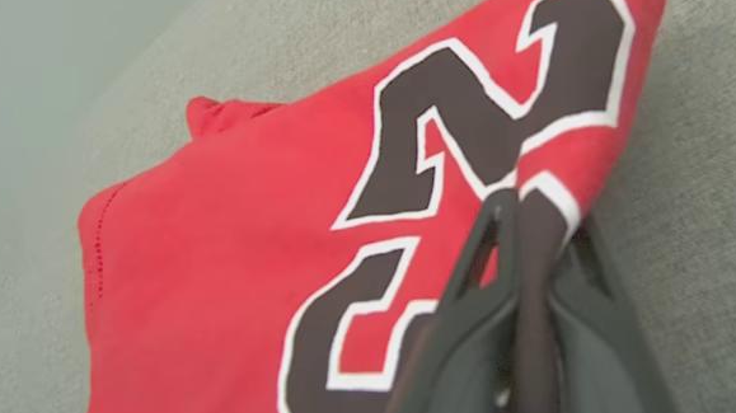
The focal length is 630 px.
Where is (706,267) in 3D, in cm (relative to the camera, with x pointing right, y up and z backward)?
(7.2, -1.4, -12.4)

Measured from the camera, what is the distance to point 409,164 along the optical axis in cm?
14.3

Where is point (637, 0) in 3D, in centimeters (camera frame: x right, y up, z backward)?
(4.8, 3.7, -10.5)

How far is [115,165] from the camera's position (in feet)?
1.296

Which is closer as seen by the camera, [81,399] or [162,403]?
[162,403]

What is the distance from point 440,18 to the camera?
8.57 inches

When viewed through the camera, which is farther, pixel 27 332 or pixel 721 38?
pixel 27 332

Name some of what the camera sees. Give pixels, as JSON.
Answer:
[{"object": "fabric", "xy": [229, 336]}]

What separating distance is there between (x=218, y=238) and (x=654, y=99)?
0.440 feet

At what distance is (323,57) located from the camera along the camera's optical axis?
0.871 ft

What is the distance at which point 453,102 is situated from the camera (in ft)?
0.435

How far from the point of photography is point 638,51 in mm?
101

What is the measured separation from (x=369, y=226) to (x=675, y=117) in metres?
0.077

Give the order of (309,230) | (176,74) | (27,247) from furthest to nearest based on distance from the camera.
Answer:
(27,247) > (176,74) > (309,230)

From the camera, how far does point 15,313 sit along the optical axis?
42.4 centimetres

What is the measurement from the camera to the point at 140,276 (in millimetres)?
234

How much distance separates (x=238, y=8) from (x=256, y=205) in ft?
0.679
